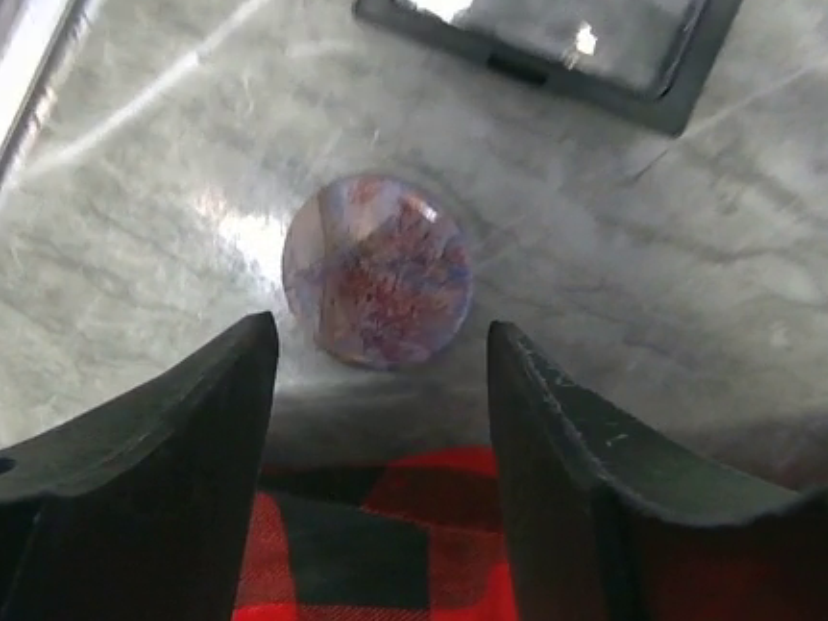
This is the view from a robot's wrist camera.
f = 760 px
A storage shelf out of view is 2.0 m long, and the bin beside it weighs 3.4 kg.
Prompt: Planning a pinch grasp on the thing located at (377, 270): how wide is it? Use centimetres. Leave out the unit.
Response: 4.3

Prompt: Estimate how far from the lens the thing located at (377, 270) is. Use centimetres. Leave out the unit.
Response: 16.6

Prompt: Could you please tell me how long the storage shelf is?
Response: 2.0 m long

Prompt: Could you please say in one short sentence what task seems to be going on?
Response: The gripper seems to be lining up to pick up a round, glossy disc.

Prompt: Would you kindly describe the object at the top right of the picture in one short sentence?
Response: It is a dark, flat object with a shiny panel and a raised rim.

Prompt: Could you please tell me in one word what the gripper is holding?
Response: Nothing

